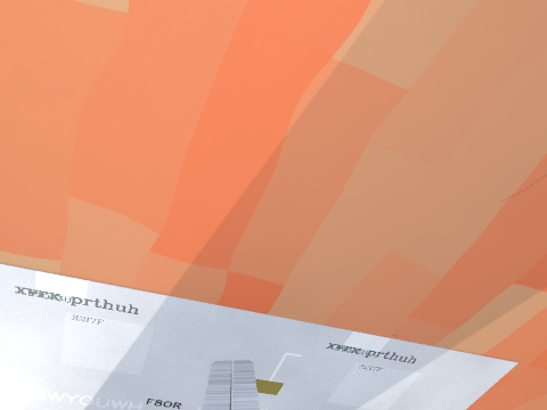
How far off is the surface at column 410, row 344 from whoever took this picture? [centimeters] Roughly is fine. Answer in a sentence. It's 14 centimeters away.
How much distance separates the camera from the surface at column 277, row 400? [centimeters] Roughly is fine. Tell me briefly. 16 centimeters, roughly.
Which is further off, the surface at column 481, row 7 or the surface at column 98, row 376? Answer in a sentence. That would be the surface at column 98, row 376.
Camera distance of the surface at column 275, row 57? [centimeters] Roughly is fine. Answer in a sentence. It's about 9 centimeters away.
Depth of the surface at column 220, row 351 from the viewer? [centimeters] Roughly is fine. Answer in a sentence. I'd estimate 14 centimeters.
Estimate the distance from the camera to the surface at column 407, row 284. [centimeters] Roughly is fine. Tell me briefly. About 13 centimeters from the camera.
